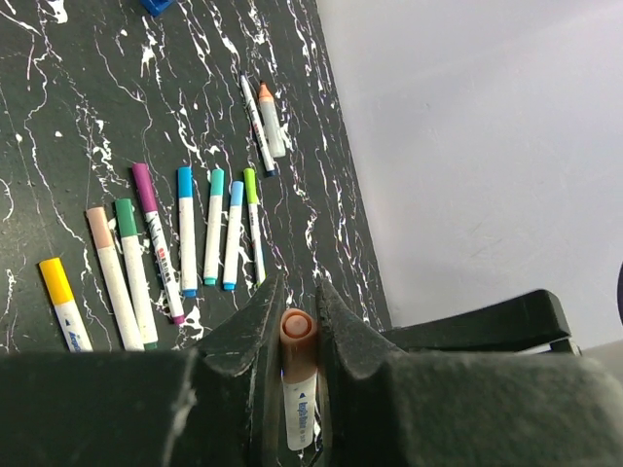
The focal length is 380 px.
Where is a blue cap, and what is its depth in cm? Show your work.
Pixel: (185, 172)
Edge pixels: (185, 166), (185, 197)
Size in pixels = 197 - 166 = 31 px
Physical size ~ 3.0 cm
Distance from the camera = focal length * physical size / size in pixels = 380 * 3.0 / 31 = 36.8 cm
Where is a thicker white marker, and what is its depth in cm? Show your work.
Pixel: (235, 228)
Edge pixels: (228, 290), (238, 180)
Size in pixels = sqrt((238 - 228)**2 + (290 - 180)**2) = 110 px
Physical size ~ 12.2 cm
Distance from the camera = focal length * physical size / size in pixels = 380 * 12.2 / 110 = 42.1 cm
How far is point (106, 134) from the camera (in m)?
0.306
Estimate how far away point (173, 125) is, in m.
0.369
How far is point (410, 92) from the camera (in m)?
0.721
